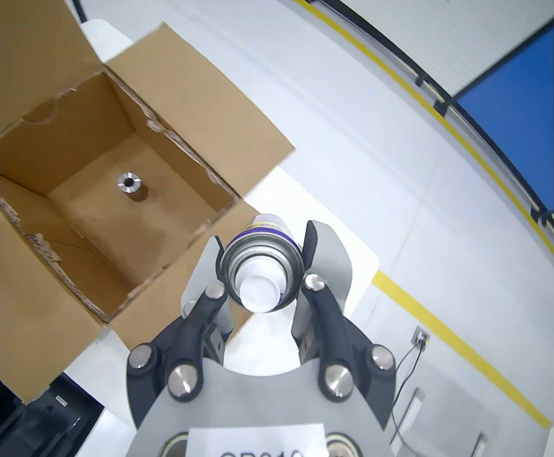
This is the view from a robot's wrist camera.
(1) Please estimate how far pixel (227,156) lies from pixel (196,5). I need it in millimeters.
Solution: Roughly 1813 millimeters.
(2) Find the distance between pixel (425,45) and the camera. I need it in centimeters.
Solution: Pixel (425,45) sits about 149.7 centimeters away.
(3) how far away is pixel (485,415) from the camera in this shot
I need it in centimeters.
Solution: Roughly 123.6 centimeters from the viewpoint.
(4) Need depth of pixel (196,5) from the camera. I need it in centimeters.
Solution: Somewhere near 131.6 centimeters.
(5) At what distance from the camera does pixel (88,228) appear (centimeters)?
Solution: About 38.9 centimeters.
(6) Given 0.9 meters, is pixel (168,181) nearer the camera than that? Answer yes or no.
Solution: Yes
